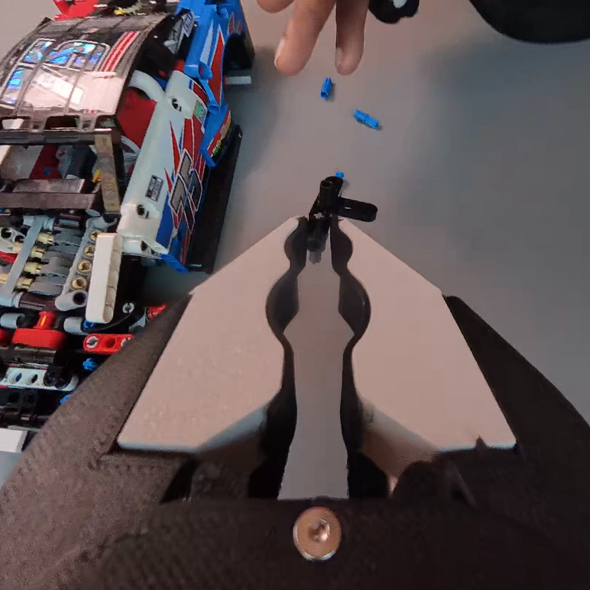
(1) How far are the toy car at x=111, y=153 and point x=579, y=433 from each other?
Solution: Around 184 mm, point to point.
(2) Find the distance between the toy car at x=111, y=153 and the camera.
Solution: About 172 mm from the camera.
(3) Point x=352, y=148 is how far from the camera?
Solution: Close to 227 mm.
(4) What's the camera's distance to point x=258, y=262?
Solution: Depth: 107 mm.
